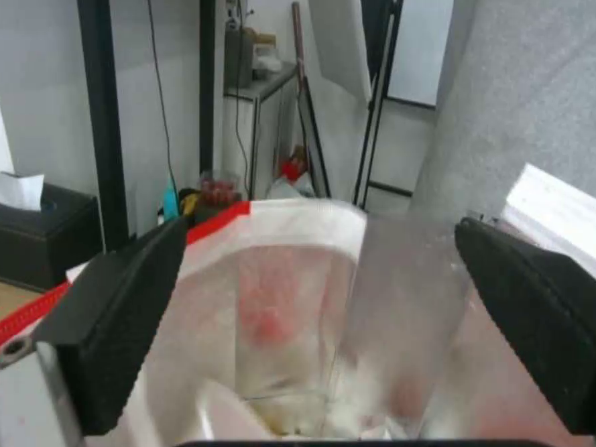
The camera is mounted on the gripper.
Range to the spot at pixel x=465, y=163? 61.8 centimeters
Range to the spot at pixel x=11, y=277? 53.1 centimeters
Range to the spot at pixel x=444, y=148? 66.4 centimeters
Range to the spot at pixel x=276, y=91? 188.8 centimeters
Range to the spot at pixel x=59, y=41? 64.7 centimeters
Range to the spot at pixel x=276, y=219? 25.5 centimeters
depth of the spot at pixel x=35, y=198 54.2 centimeters
